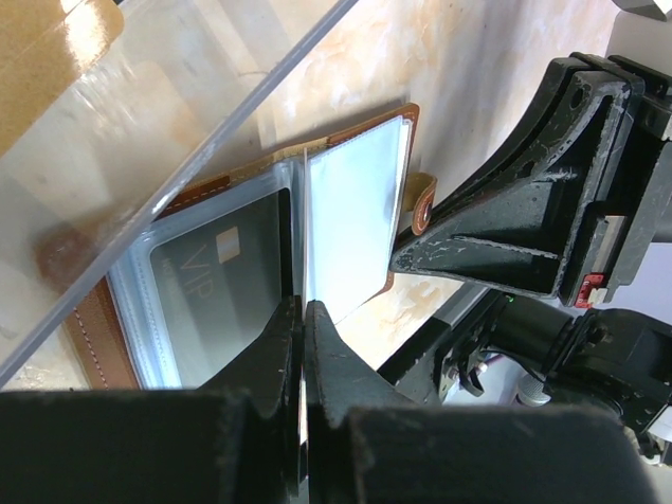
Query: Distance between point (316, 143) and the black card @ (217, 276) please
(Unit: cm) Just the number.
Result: 5.9
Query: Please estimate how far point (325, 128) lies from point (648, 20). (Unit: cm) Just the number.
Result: 13.2
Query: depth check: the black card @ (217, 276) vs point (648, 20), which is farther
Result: point (648, 20)
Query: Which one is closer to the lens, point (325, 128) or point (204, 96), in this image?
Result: point (204, 96)
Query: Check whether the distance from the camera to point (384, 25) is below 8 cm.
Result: nope
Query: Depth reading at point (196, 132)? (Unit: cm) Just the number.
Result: 13.0
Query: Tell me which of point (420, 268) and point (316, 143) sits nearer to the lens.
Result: point (316, 143)
